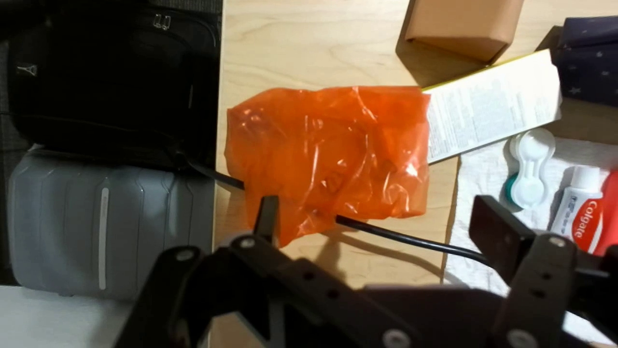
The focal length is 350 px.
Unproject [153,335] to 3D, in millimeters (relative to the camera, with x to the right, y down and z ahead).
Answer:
(-35, 35, 79)

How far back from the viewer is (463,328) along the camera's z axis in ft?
0.274

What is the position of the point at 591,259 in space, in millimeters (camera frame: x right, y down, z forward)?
(93, 28, 118)

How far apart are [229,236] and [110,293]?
0.744 m

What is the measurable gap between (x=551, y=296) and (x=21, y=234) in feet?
3.481

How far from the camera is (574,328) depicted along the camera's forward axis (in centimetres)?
31.9

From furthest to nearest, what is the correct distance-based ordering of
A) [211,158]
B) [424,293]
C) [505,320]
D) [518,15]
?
[211,158] > [518,15] > [424,293] > [505,320]

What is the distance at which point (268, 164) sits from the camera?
25.2cm

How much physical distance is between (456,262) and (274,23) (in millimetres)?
245

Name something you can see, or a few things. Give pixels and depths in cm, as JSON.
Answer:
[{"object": "orange bag", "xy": [332, 159], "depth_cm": 23.2}]

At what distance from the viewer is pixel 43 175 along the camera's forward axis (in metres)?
0.820

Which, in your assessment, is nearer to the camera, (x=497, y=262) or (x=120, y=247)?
(x=497, y=262)

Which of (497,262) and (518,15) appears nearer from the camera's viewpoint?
(497,262)

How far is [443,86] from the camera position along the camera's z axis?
249 millimetres

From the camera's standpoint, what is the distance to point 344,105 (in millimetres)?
239

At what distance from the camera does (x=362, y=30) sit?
10.64 inches

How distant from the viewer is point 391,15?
0.270m

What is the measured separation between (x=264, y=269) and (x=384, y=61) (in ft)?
0.726
